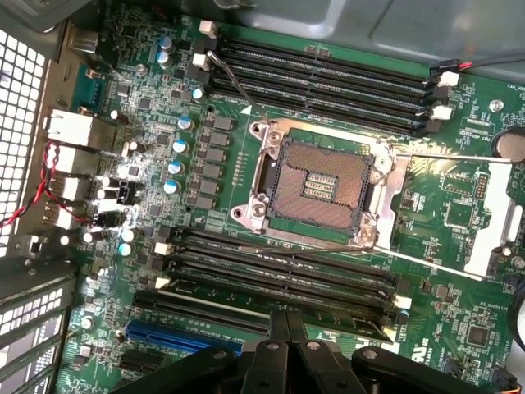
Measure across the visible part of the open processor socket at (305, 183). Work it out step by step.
True span ≈ 8.5 cm
Opposite edges: (255, 172), (391, 202)
Span in the image = √((391 - 255)² + (202 - 172)²) = 139 px
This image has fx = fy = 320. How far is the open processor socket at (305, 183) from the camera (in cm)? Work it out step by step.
Distance from the camera = focal length · true span / span in the image = 320 · 8.5 / 139 = 19.6 cm
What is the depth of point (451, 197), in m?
0.206
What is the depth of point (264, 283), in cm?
20.7
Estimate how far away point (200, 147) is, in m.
0.210
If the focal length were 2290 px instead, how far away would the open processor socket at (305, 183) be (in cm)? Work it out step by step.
Distance from the camera = focal length · true span / span in the image = 2290 · 8.5 / 139 = 140.0 cm
